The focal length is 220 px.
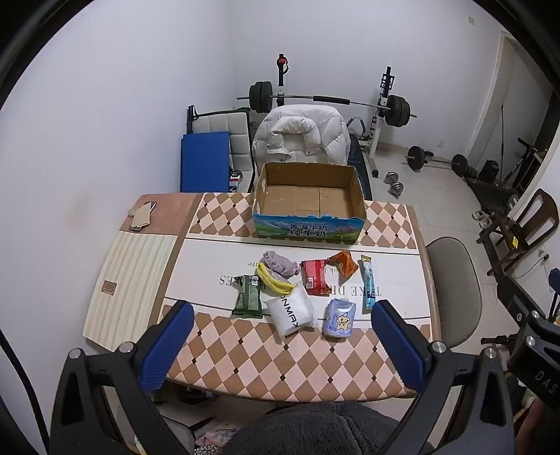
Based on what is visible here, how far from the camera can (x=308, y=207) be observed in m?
0.74

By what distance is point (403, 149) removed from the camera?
2.17m

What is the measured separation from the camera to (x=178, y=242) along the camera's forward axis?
68.2 cm

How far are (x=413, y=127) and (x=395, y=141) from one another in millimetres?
309

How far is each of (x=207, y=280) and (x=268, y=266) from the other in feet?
0.62

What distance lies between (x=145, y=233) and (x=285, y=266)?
552 millimetres

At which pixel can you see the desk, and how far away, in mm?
(280,363), 466 mm

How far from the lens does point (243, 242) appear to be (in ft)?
2.21

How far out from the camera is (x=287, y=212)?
72.9 centimetres

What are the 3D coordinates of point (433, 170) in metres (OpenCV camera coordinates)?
(1.841, -0.806, 2.047)

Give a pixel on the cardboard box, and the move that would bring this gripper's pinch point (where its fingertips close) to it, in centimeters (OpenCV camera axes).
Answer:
(307, 207), offset (8.8, -13.8, 61.0)

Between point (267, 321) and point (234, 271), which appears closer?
point (267, 321)

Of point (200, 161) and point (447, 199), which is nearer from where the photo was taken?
point (200, 161)

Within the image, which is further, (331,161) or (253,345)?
(331,161)

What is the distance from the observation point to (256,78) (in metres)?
1.70

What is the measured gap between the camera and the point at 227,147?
115.3 centimetres

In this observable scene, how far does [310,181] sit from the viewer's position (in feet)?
2.55

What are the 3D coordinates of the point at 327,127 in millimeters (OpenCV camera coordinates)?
(265, -633, 1117)

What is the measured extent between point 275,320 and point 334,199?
473 millimetres

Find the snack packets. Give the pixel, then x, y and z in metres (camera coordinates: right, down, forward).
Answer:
[315, 282], at (0.091, 0.123, 0.570)
